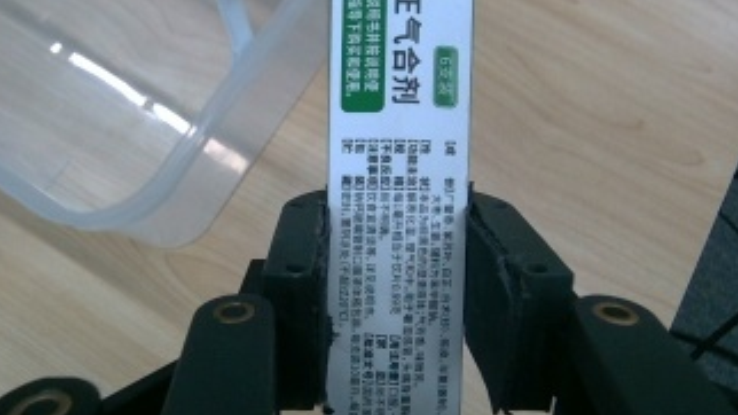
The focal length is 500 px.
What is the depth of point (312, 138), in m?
0.30
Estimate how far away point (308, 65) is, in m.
0.32
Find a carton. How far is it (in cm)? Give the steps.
Pixel: (404, 154)
Edge pixels: (322, 197), (468, 201)
Apparent size = √((468 − 322)² + (201 − 197)²) = 146 px
Physical size ≈ 2.9 cm
Depth = focal length × physical size / apparent size = 500 × 2.9 / 146 = 9.9 cm
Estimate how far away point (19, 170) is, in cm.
29.1
